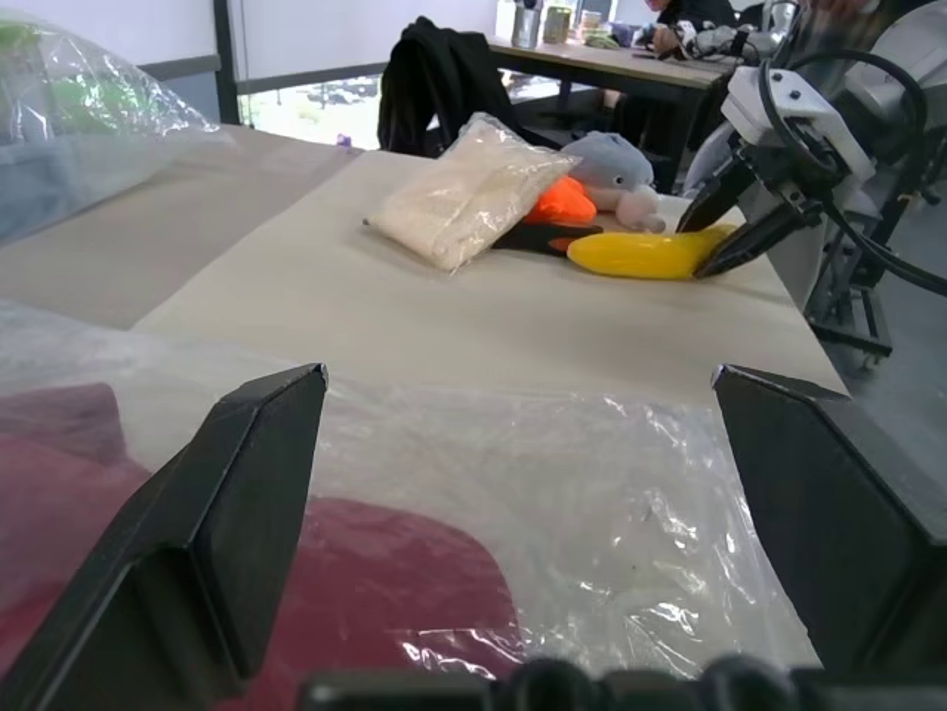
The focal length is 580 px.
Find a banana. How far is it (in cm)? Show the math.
Pixel: (642, 255)
Edges: (573, 261), (710, 251)
Size in pixels = √((710 - 573)² + (261 - 251)²) = 137 px
Actual size ≈ 9.3 cm
Depth = focal length · actual size / size in pixels = 580 · 9.3 / 137 = 39.4 cm
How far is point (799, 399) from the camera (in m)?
0.078
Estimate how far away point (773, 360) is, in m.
0.320
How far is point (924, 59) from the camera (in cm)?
32.4
